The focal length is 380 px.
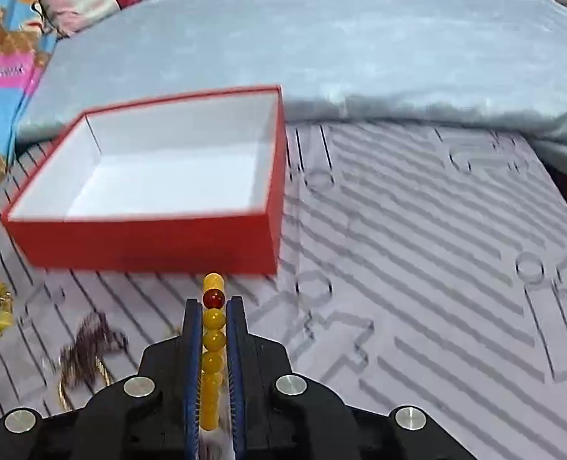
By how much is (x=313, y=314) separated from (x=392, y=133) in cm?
23.2

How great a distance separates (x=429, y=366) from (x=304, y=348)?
0.272ft

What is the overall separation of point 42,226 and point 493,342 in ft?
1.110

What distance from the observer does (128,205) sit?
353 millimetres

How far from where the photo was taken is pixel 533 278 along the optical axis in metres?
0.254

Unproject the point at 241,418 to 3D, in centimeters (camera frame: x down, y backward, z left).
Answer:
(3.6, -6.7, 0.7)

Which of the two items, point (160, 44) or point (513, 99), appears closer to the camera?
point (513, 99)

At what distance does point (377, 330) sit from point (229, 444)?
0.388ft

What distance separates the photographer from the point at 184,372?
0.260 ft

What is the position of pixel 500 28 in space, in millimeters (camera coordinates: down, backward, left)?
(-368, -576, -434)

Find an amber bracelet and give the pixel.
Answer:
(213, 358)

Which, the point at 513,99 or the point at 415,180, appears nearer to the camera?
the point at 415,180

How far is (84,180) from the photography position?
15.30 inches

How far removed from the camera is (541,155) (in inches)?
15.40

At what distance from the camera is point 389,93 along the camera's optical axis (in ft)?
1.294

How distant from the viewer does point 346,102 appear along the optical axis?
0.400 m

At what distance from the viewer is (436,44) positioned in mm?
502

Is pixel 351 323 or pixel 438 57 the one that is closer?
pixel 351 323
